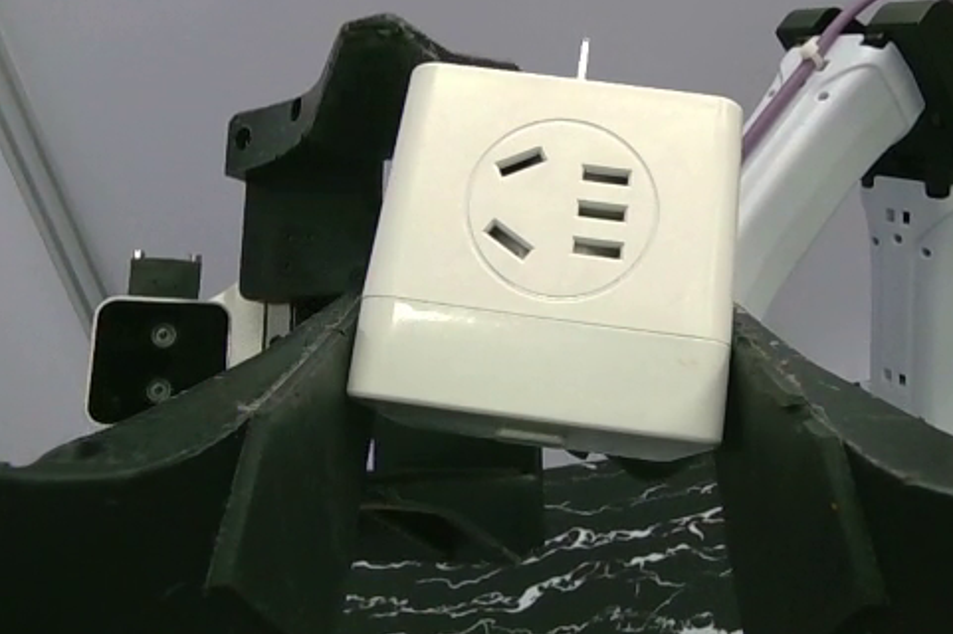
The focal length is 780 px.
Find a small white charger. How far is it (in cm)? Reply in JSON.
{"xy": [547, 296], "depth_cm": 11.9}
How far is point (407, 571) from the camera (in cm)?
72.9
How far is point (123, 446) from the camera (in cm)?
7.7
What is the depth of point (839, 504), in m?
0.081
